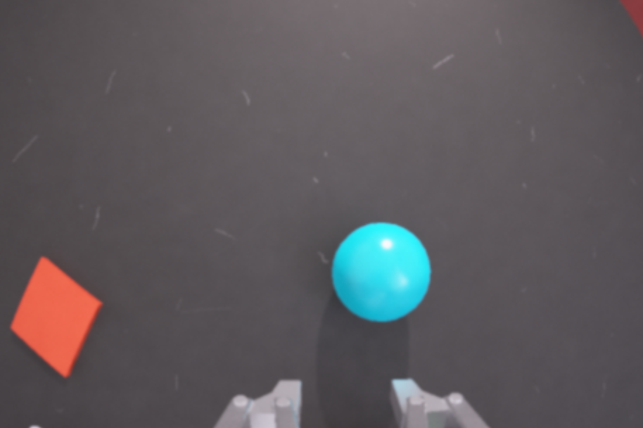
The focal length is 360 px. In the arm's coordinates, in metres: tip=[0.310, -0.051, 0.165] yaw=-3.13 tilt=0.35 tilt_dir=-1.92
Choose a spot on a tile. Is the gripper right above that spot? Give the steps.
Tile: pixel (55, 317)
Where the gripper would land: (319, 357)
Gap right in the picture ≈ -0.185 m
Gap up in the picture ≈ 0.016 m
Picture right, in the arm's axes = (cos(yaw), sin(yaw)) = (cos(-3.13), sin(-3.13)) = (-1.000, -0.012)
Picture up, in the arm's axes = (-sin(yaw), cos(yaw)) = (0.012, -1.000)
Move = gap right × picture right + gap up × picture up = -0.185 × (-1.000, -0.012) + 0.016 × (0.012, -1.000) = (0.185, -0.014) m
New position = tip + move = (0.310, -0.051) + (0.185, -0.014) = (0.495, -0.065) m
Distance to move = √(0.185² + (-0.014)²) = 0.186 m
Lined up (within 0.02 m)? 0.186 ≥ 0.02, so no
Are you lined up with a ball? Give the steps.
Ball: pixel (380, 272)
Where the gripper would land: (319, 357)
Gap right in the picture ≈ 0.024 m
Gap up in the picture ≈ 0.051 m
Picture right, in the arm's axes = (cos(yaw), sin(yaw)) = (cos(-3.13), sin(-3.13)) = (-1.000, -0.012)
Picture up, in the arm's axes = (-sin(yaw), cos(yaw)) = (0.012, -1.000)
Move = gap right × picture right + gap up × picture up = 0.024 × (-1.000, -0.012) + 0.051 × (0.012, -1.000) = (-0.023, -0.051) m
New position = tip + move = (0.310, -0.051) + (-0.023, -0.051) = (0.287, -0.102) m
Distance to move = √((-0.023)² + (-0.051)²) = 0.056 m
Lined up (within 0.02 m)? 0.056 ≥ 0.02, so no
